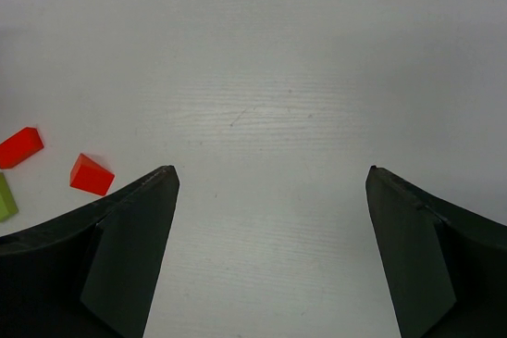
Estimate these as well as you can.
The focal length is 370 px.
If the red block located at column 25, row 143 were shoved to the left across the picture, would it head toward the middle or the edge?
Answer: the edge
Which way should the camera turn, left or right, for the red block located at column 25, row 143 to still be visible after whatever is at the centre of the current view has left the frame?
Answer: left
